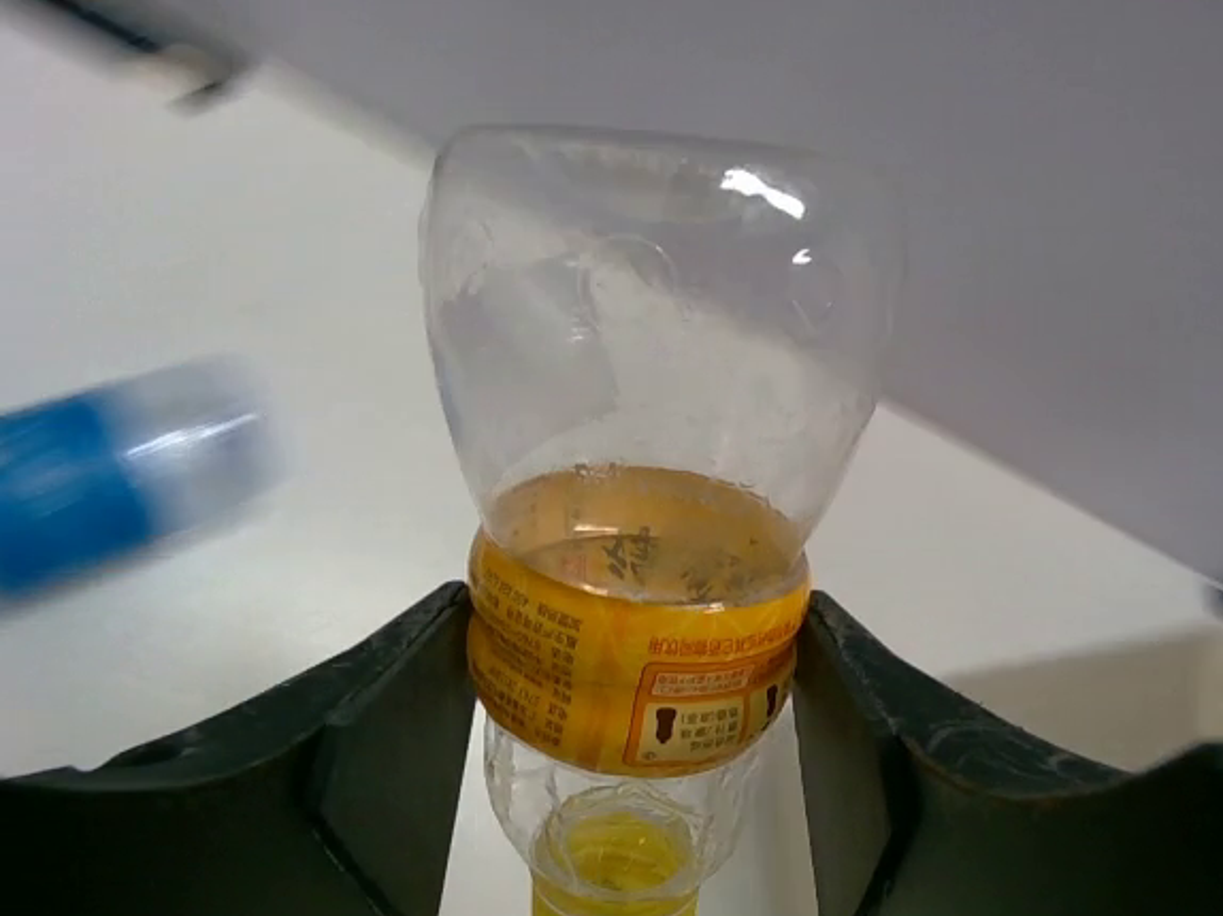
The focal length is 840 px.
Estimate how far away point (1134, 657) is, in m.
0.312
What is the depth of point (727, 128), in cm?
41.4
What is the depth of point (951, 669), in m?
0.595
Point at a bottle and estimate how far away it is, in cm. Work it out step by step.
Pixel: (116, 467)
Opposite edges: (94, 388), (143, 545)
Size in the image = √((143 - 94)² + (545 - 388)²) = 164 px
Real size ≈ 6.6 cm
Depth = focal length · real size / size in the image = 840 · 6.6 / 164 = 33.8 cm
